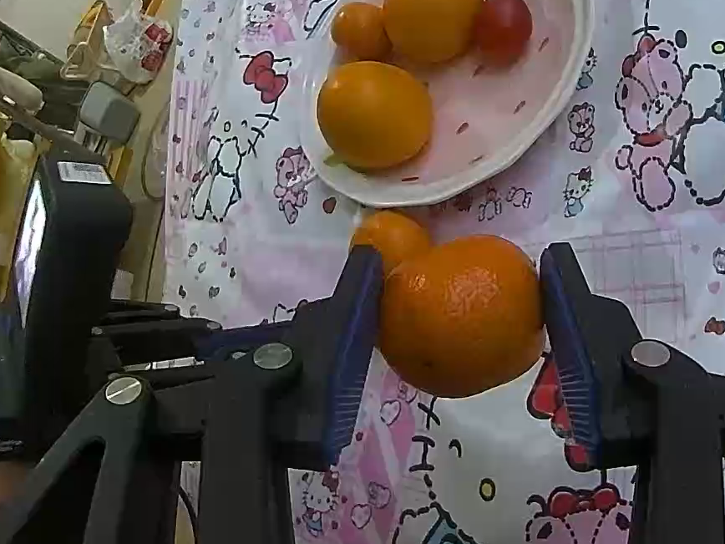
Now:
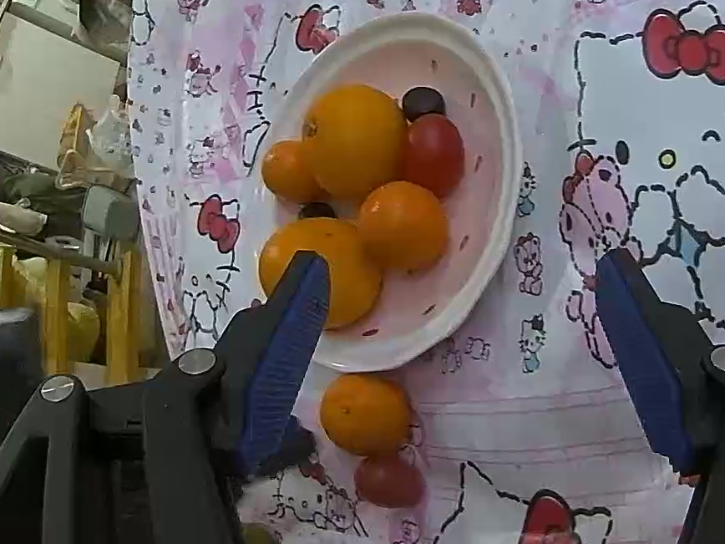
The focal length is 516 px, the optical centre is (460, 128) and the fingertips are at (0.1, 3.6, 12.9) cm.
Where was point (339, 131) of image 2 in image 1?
out of view
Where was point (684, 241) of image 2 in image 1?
out of view
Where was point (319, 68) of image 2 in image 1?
out of view
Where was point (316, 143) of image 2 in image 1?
out of view
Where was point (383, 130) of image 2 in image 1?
[462, 0]
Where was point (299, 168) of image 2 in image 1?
[371, 23]
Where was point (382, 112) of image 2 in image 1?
out of view
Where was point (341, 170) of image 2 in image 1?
[414, 26]
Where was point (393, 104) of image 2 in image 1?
out of view
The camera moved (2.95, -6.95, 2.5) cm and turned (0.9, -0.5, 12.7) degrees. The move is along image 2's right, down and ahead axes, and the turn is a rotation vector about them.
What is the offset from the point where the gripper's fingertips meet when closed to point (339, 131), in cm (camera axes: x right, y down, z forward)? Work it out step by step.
Same point in image 1: out of view, so can't triangulate
Estimated depth ~ 25.4 cm
Right of the camera ~ -6.1 cm
Down from the camera ~ 0.1 cm
From the fingertips = (right, down, depth) - fingertips = (-6.1, 0.1, 25.4) - (0.1, 3.6, 12.9) = (-6.2, -3.5, 12.5) cm
Between the fingers? no
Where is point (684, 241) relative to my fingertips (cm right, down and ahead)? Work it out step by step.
Same point in image 1: out of view, so can't triangulate
Estimated depth ~ 17.0 cm
Right of the camera ~ 8.1 cm
Down from the camera ~ 4.1 cm
From the fingertips = (right, down, depth) - fingertips = (8.1, 4.1, 17.0) - (0.1, 3.6, 12.9) = (8.0, 0.5, 4.1) cm
Between the fingers? no
